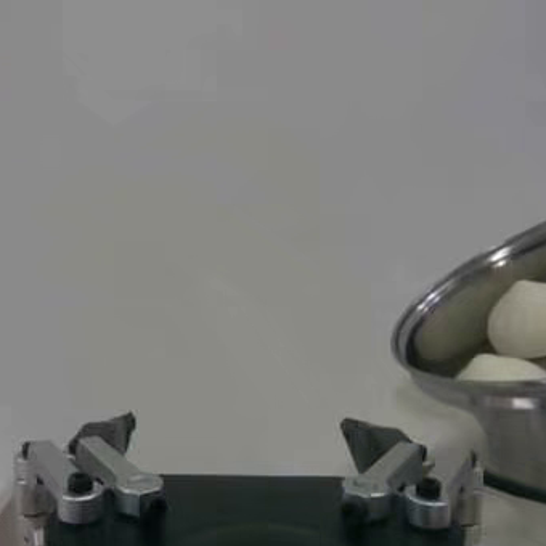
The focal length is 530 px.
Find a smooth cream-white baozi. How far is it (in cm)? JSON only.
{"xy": [543, 315], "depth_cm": 41.2}
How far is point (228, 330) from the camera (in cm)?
65.1
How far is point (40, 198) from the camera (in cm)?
62.2
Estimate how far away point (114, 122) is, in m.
0.614
